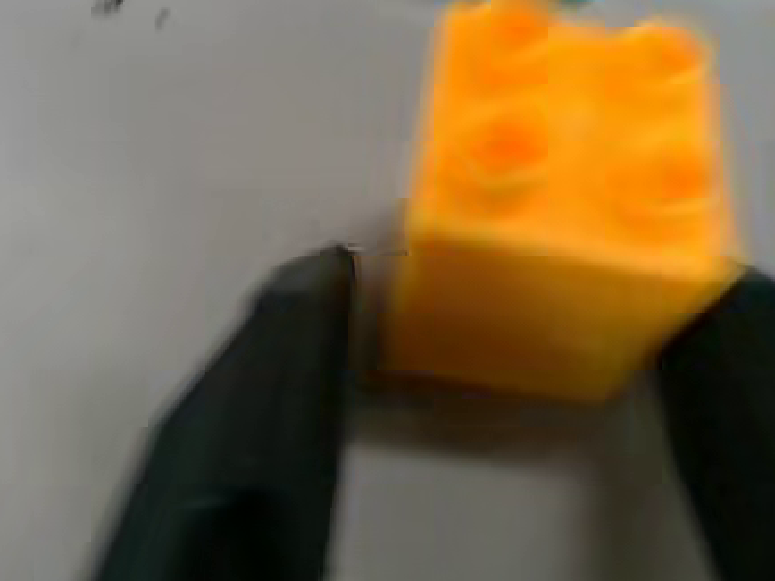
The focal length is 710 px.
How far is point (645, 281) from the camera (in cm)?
7.6
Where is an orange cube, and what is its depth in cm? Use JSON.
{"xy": [566, 235], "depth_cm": 7.5}
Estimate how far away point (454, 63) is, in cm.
8.7
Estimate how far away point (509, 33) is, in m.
0.09
